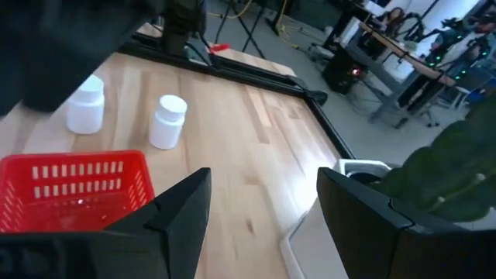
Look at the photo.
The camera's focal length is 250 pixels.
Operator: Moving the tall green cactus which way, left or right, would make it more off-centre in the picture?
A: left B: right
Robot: B
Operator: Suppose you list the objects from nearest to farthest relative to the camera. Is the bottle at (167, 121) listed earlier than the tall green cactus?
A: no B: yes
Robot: A
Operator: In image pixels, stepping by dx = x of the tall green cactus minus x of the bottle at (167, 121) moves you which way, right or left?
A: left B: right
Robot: B
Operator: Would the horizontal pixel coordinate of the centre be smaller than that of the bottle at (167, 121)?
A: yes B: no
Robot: B
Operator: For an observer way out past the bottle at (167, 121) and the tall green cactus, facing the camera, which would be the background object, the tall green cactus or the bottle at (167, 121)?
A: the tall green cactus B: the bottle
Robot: A
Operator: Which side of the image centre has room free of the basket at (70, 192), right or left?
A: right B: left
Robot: A
